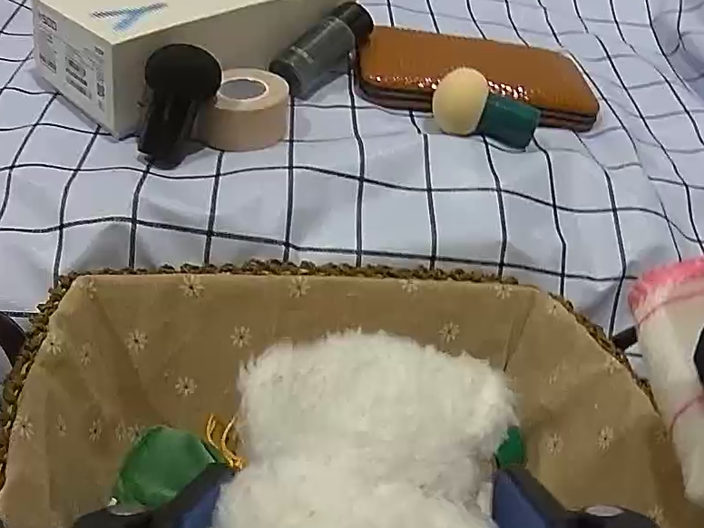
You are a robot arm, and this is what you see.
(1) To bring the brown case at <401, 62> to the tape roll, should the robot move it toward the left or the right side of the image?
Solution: left
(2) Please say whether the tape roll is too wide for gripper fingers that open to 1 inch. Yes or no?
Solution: Yes
